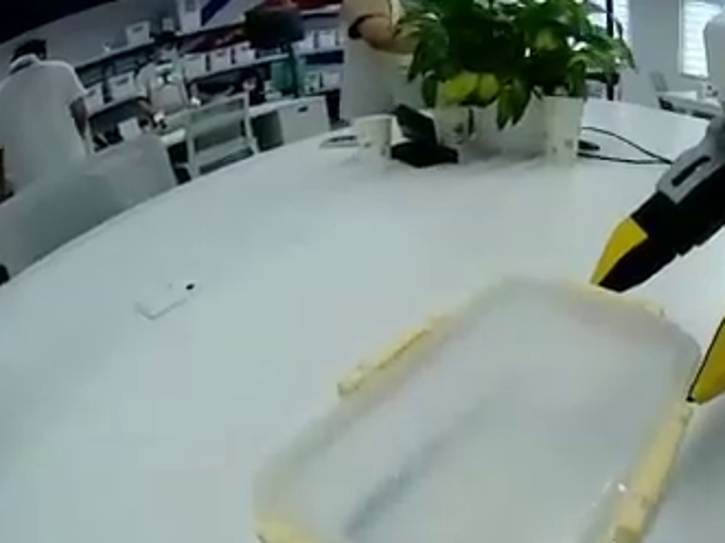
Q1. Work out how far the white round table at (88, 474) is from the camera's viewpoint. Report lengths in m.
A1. 0.244 m

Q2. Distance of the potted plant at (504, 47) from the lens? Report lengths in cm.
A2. 64.1 cm

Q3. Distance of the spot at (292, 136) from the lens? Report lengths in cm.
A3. 330.7 cm

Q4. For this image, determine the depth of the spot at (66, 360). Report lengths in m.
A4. 0.386 m

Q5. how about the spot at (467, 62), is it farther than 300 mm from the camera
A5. yes

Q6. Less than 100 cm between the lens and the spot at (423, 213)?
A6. yes

